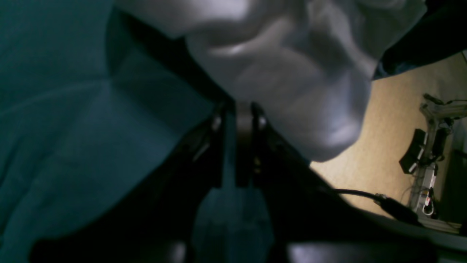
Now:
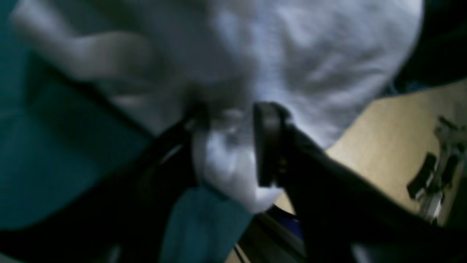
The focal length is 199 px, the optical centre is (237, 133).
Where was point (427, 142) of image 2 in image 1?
[414, 119]
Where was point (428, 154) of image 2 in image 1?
[416, 130]
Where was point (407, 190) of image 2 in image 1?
[400, 166]
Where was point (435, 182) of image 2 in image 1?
[426, 155]
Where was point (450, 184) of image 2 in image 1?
[441, 156]
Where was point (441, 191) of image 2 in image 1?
[433, 163]
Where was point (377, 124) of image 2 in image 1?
[368, 105]
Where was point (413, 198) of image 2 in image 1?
[407, 172]
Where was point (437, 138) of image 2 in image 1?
[424, 114]
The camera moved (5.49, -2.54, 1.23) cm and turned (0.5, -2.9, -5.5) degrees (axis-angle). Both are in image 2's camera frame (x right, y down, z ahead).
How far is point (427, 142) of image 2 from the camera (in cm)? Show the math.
Match in image 1: (414, 119)
Lens distortion: small
Without the rotation = (414, 119) rotated by (-0.5, 2.9, 5.5) degrees = (433, 138)
Parallax in x = 433 − 427 = 6 px, too small to triangulate
Depth by eye ≈ 132.8 cm
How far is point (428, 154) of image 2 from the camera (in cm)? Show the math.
Match in image 1: (416, 130)
Lens distortion: small
Without the rotation = (416, 130) rotated by (-0.5, 2.9, 5.5) degrees = (434, 150)
Parallax in x = 434 − 428 = 6 px, too small to triangulate
Depth by eye ≈ 133.2 cm
